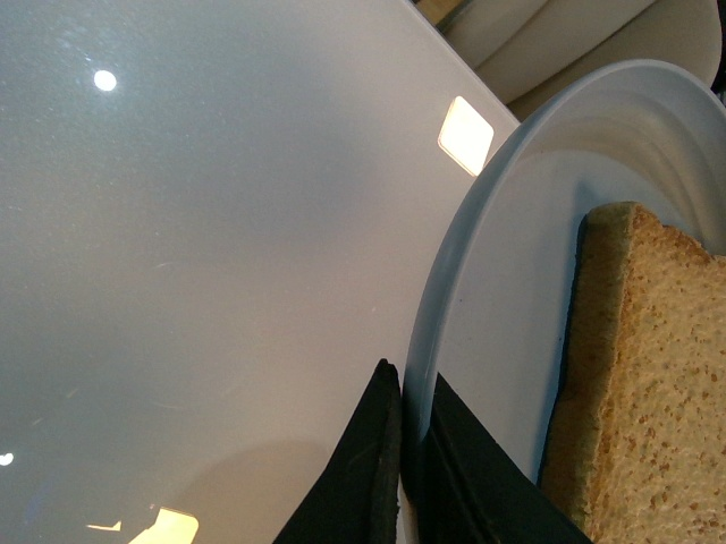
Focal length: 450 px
* **camera-to-bread at column 652, row 387 distance (millimetres):** 134
* **camera-to-point at column 708, row 138 distance (millimetres):** 156
* **the point at column 444, row 79 farther than the plate at column 499, row 273 by (millimetres):** 401
